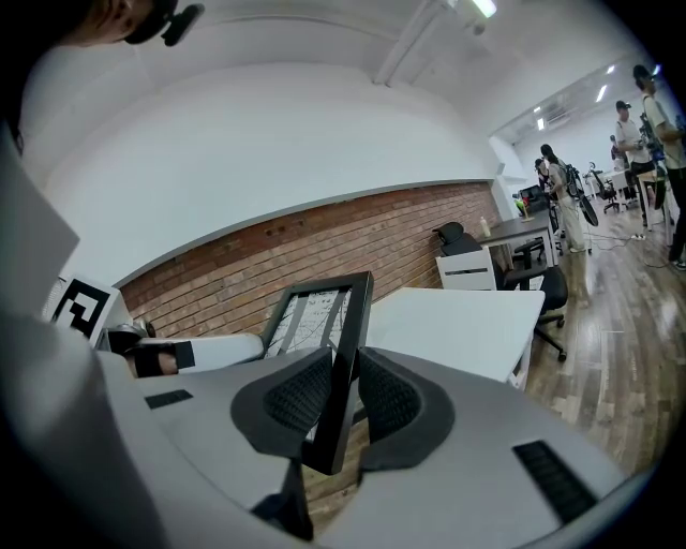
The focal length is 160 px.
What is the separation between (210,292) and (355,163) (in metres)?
1.150

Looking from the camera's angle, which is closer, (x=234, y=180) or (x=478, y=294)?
(x=478, y=294)

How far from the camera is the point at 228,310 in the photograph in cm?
75.6

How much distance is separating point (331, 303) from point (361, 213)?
102.4 centimetres

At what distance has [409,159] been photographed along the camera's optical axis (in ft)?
3.673

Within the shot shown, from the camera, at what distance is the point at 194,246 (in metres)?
0.655

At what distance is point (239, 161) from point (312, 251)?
0.666 m

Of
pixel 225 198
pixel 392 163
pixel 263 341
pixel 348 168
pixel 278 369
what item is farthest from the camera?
pixel 392 163

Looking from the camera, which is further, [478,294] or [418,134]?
[418,134]

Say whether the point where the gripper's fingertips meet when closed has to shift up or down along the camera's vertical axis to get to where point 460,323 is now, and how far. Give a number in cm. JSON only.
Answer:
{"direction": "down", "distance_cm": 11.6}

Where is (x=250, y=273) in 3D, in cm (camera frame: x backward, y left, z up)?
(-81.3, 50.8, -1.9)

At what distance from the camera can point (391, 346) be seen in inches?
19.67

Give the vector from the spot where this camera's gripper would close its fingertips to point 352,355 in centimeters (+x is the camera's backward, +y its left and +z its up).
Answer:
(-0.4, -1.3, -0.9)

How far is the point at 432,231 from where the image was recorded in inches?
47.69

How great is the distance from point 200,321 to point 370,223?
3.909ft

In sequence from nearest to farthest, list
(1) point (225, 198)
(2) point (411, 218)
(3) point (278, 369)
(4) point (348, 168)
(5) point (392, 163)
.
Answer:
(3) point (278, 369)
(1) point (225, 198)
(4) point (348, 168)
(5) point (392, 163)
(2) point (411, 218)

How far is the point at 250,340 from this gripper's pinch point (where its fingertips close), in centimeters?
8.1

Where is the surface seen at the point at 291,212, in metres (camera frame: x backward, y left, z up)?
(-0.849, 0.292, 0.319)

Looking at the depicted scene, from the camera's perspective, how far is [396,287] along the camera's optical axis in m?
1.095

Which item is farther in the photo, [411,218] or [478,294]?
[411,218]

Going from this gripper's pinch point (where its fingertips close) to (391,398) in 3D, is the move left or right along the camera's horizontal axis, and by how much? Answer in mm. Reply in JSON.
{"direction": "right", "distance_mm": 31}

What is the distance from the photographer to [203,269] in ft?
2.373

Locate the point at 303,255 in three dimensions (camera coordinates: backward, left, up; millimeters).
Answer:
(-920, 231, 85)

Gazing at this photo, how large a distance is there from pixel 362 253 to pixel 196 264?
987 millimetres

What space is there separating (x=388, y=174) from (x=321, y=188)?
1.696ft

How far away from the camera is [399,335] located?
0.552 m

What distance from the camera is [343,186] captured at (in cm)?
89.4
